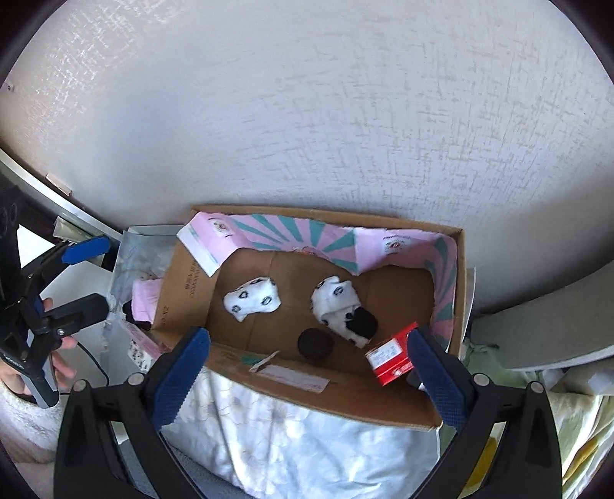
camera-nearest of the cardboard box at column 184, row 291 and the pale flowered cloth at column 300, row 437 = pale flowered cloth
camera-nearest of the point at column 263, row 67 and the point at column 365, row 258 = point at column 263, row 67
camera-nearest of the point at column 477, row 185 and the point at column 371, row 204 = point at column 477, row 185
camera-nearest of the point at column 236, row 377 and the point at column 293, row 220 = point at column 236, row 377
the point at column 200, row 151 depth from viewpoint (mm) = 191
